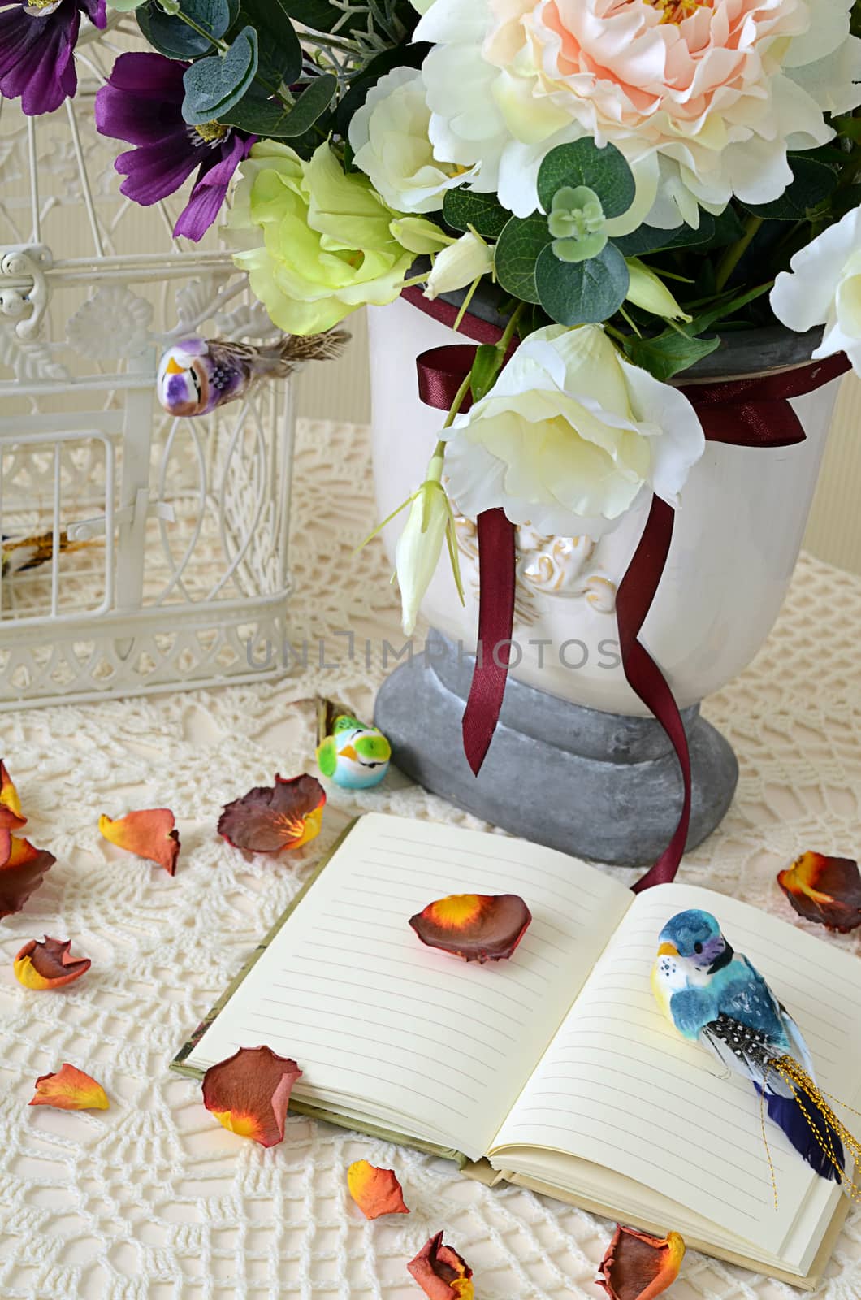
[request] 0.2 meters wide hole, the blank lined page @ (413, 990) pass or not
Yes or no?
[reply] yes
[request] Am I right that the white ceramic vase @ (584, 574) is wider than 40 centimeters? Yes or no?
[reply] no
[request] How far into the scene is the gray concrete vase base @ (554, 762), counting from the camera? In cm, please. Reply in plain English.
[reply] Seen from the camera, the gray concrete vase base @ (554, 762) lies at a depth of 83.6 centimeters.
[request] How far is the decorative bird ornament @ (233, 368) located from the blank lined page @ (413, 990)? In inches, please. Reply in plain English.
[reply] Taking depth into account, the decorative bird ornament @ (233, 368) and the blank lined page @ (413, 990) are 9.8 inches apart.
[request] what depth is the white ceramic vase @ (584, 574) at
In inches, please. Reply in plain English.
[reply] The white ceramic vase @ (584, 574) sits 30.6 inches from the camera.
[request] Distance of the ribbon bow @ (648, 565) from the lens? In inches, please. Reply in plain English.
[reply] The estimated depth of the ribbon bow @ (648, 565) from the camera is 29.6 inches.
